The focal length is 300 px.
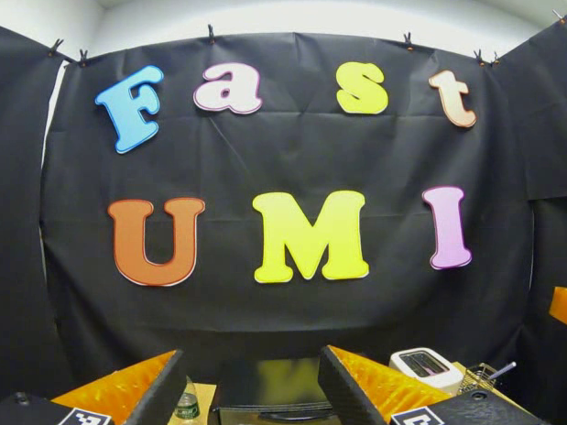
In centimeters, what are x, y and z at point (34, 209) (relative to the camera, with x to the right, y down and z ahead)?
(-76.1, -2.5, 65.7)

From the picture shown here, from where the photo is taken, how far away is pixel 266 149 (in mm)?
841

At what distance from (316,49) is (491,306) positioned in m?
1.210

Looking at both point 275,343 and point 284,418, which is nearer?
point 284,418

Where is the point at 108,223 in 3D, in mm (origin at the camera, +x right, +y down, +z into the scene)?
(-528, 34, 772)

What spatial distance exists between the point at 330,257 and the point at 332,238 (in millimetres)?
63

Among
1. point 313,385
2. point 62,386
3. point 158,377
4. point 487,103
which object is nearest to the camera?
point 158,377

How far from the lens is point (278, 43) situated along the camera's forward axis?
2.918ft

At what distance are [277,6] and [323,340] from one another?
4.676ft

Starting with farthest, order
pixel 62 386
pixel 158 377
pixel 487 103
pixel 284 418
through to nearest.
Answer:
pixel 487 103, pixel 62 386, pixel 284 418, pixel 158 377

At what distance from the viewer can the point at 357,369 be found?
0.370 feet

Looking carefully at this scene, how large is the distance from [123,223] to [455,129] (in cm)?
117.9

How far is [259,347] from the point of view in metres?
0.755

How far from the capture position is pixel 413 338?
785 mm

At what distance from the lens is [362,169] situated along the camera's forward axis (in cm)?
86.9

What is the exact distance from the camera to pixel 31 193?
25.55 inches

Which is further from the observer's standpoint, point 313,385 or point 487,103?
point 487,103

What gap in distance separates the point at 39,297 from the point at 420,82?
156.1 cm

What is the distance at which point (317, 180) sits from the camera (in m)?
0.852

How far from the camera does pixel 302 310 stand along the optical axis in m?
0.786

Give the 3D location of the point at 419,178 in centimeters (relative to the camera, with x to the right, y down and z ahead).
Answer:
(43.7, -12.9, 86.4)

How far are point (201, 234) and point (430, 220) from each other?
2.280 feet

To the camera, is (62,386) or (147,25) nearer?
(62,386)
